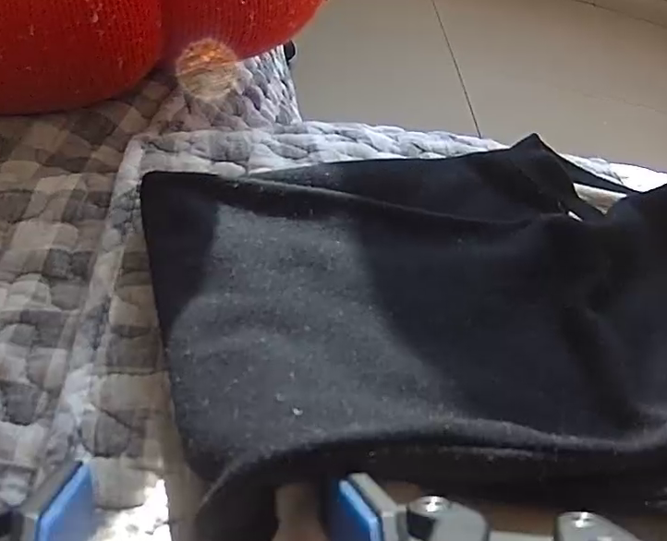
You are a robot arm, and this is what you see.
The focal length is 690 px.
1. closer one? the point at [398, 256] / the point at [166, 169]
The point at [398, 256].
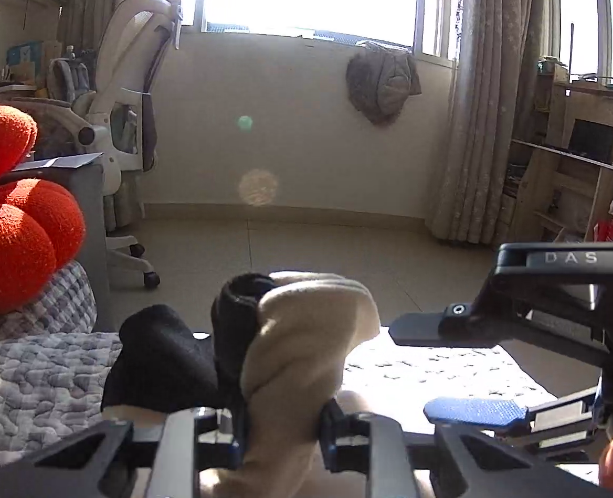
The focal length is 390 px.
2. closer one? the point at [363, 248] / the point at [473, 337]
The point at [473, 337].
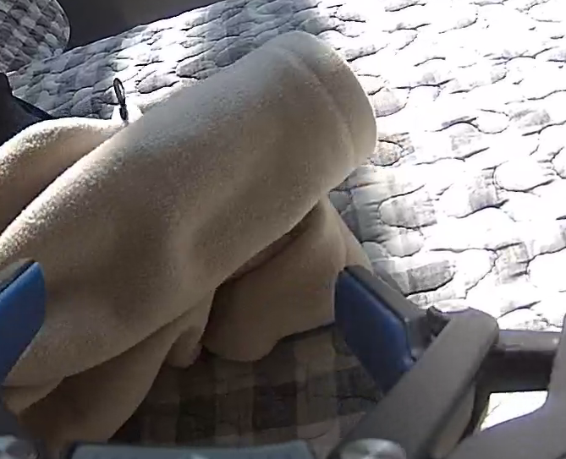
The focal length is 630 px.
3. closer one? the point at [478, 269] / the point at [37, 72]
The point at [478, 269].
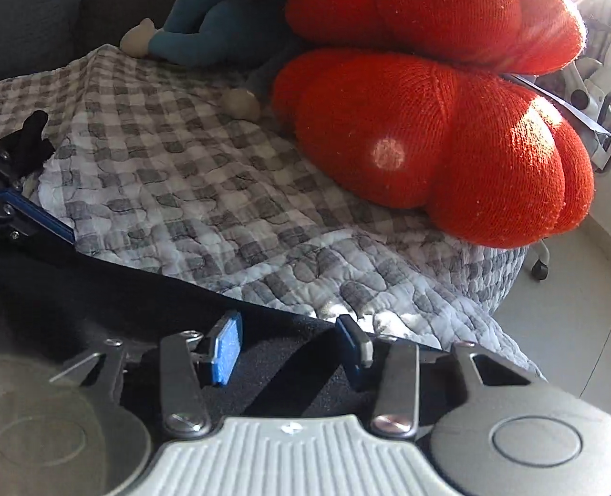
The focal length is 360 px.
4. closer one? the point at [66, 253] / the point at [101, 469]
The point at [101, 469].
